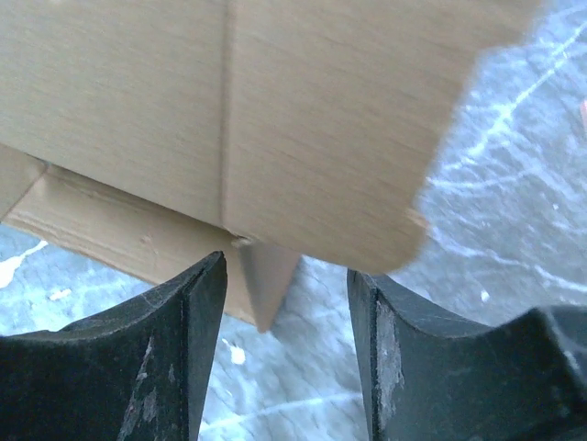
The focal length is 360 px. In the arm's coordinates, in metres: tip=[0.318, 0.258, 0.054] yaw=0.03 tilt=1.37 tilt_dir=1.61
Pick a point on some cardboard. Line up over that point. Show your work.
Cardboard: pixel (149, 241)
Going straight down, the gripper lands at: (292, 258)
Gap right in the image ≈ -0.085 m
Gap up in the image ≈ 0.031 m
Image right, in the arm's axes = (cos(yaw), sin(yaw)) = (cos(0.03), sin(0.03)) = (1.000, 0.030)
Image up, in the arm's axes = (-sin(yaw), cos(yaw)) = (-0.030, 1.000)
Move = gap right · image right + gap up · image up = -0.085 · (1.000, 0.030) + 0.031 · (-0.030, 1.000) = (-0.086, 0.028) m
Goal = tip + move = (0.318, 0.258) + (-0.086, 0.028) = (0.232, 0.286) m
Distance to move = √((-0.086)² + 0.028²) = 0.090 m
Lined up before the move (within 0.02 m)? 0.090 ≥ 0.02, so no
